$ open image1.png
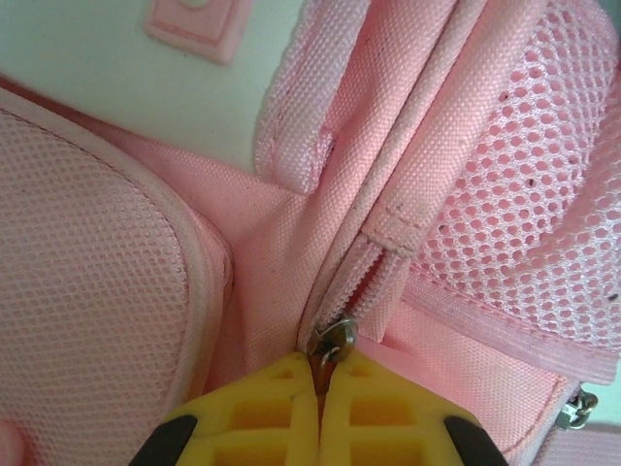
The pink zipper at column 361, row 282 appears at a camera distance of 0.089 metres.
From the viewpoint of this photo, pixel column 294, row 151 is 0.082 metres away.
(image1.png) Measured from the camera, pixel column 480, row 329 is 0.101 metres away.
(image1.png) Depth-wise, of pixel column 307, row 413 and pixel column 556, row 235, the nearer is pixel column 307, row 413.
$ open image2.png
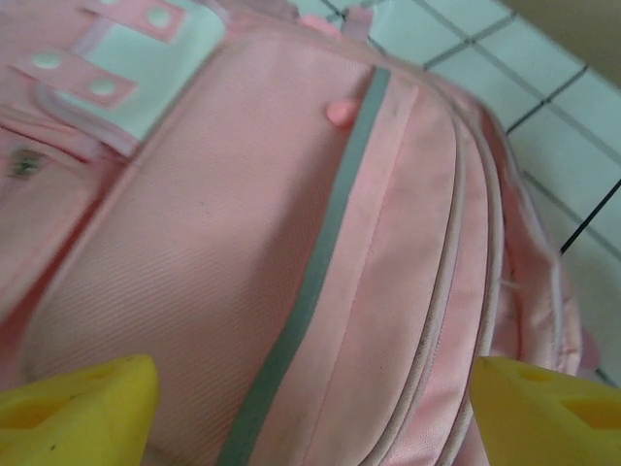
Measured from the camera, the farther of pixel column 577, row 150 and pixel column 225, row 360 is pixel column 577, row 150.
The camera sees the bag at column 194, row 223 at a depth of 0.156 metres.
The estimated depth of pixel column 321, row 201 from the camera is 0.175 metres.
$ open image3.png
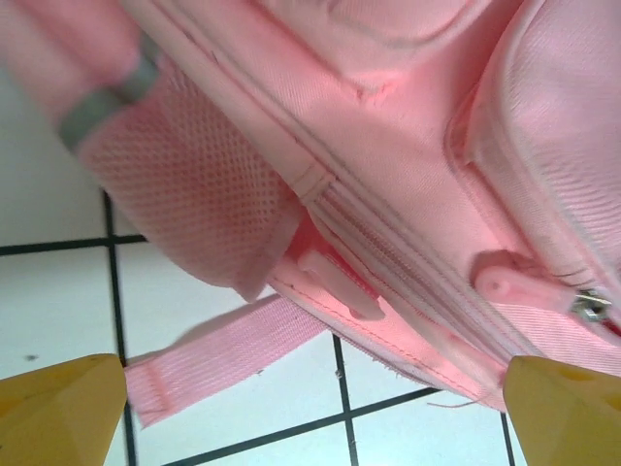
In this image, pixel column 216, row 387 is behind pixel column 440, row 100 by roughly 0.057 metres.
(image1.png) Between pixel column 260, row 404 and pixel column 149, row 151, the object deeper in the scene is pixel column 149, row 151.
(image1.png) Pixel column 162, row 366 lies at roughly 0.091 metres from the camera.
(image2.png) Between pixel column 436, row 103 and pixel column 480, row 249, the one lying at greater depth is pixel column 436, row 103.
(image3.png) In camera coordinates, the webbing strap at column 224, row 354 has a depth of 0.176 metres.
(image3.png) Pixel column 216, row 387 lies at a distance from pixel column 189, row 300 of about 0.041 metres.
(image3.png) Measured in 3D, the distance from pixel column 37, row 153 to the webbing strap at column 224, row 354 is 0.118 metres.
